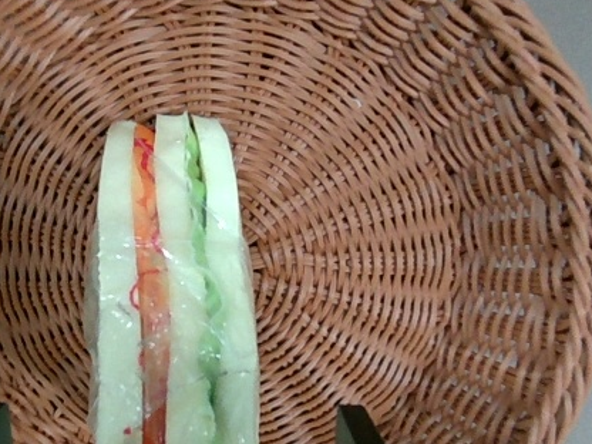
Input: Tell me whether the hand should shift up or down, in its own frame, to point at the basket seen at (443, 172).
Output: up
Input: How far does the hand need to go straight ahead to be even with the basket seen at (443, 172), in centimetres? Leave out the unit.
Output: 8.6
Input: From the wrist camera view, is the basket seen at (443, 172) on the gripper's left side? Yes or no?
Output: no
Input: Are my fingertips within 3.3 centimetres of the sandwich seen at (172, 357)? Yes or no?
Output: yes
